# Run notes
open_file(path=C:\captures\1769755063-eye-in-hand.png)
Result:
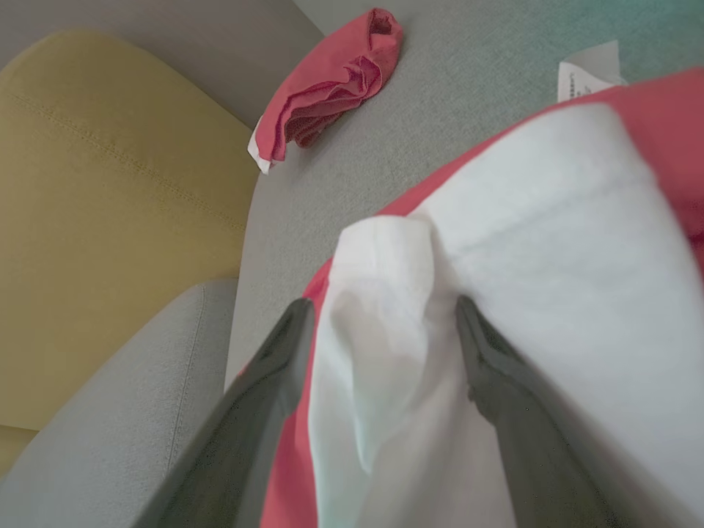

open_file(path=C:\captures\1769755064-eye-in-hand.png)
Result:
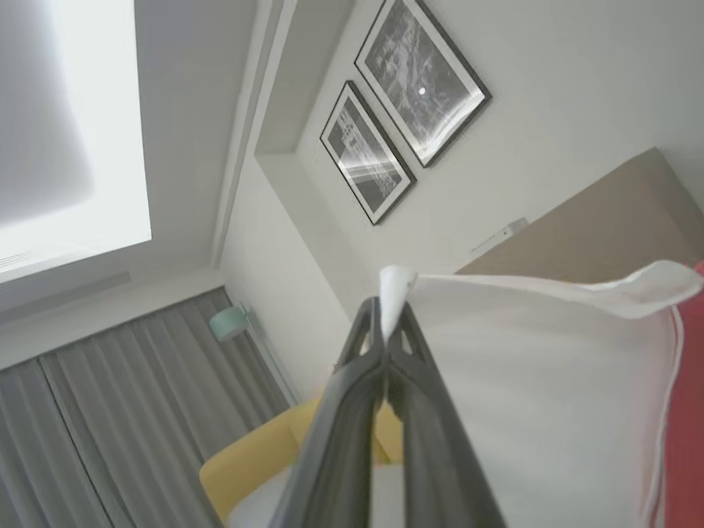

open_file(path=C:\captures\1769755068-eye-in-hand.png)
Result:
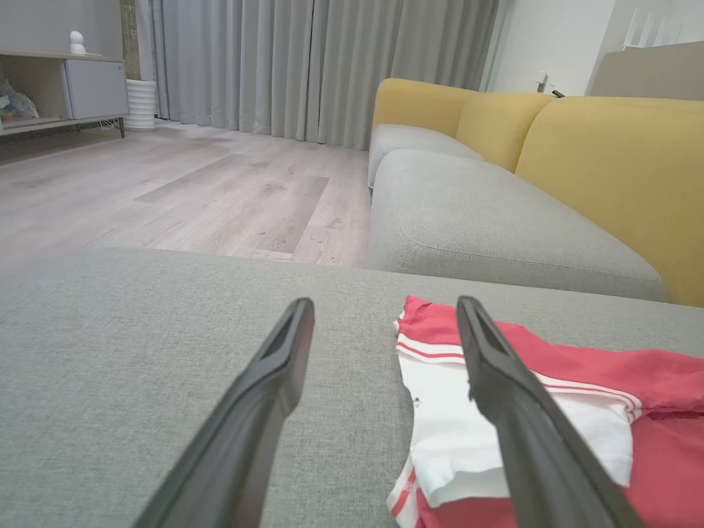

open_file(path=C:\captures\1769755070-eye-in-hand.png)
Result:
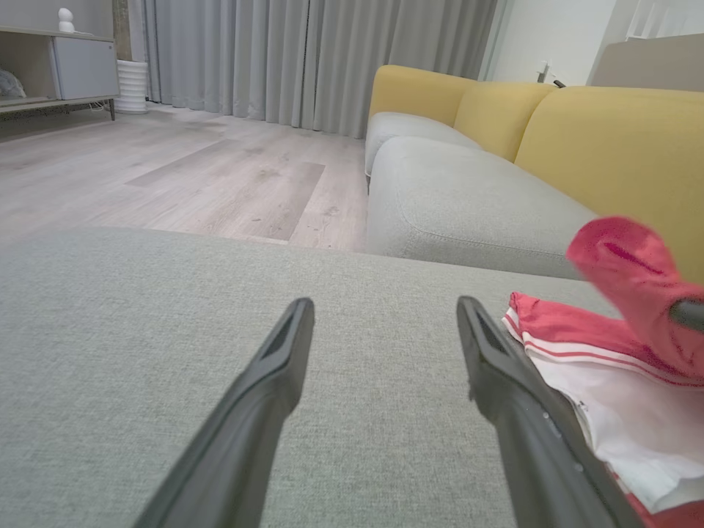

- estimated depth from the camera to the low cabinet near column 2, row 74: 71.2 inches
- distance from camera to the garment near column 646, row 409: 7.1 inches
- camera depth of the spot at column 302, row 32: 121.6 inches
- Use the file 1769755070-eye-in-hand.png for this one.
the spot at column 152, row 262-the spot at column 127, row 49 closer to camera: the spot at column 152, row 262
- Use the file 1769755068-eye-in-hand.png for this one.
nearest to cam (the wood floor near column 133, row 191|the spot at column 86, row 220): the spot at column 86, row 220
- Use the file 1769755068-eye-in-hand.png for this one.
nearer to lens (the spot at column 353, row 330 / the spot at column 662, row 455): the spot at column 662, row 455
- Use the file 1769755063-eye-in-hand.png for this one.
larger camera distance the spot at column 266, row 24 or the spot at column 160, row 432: the spot at column 266, row 24
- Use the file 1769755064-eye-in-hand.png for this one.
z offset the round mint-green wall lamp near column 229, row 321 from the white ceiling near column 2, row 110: 55.7 inches
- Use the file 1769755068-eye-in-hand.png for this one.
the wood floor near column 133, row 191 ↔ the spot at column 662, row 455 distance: 74.2 inches
